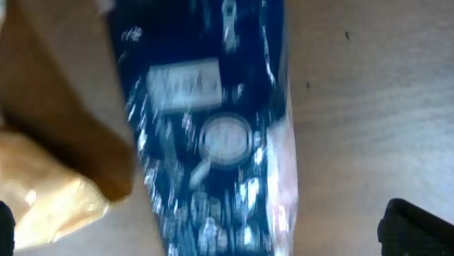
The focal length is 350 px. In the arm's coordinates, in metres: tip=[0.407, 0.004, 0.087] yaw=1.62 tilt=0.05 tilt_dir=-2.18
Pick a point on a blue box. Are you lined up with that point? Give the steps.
Blue box: pixel (209, 96)
Spot straight below the gripper: (211, 161)
Offset right in the image ≈ -0.001 m
Offset up in the image ≈ 0.025 m
Image right, in the arm's axes = (cos(yaw), sin(yaw)) = (cos(1.62), sin(1.62)) = (-0.049, 0.999)
Image up, in the arm's axes = (-sin(yaw), cos(yaw)) = (-0.999, -0.049)
Move = offset right × image right + offset up × image up = -0.001 × (-0.049, 0.999) + 0.025 × (-0.999, -0.049) = (-0.025, -0.002) m
New position = tip + move = (0.407, 0.004) + (-0.025, -0.002) = (0.382, 0.002) m
Distance to move = √((-0.025)² + (-0.002)²) = 0.025 m
Lined up (within 0.02 m)? 0.025 ≥ 0.02, so no
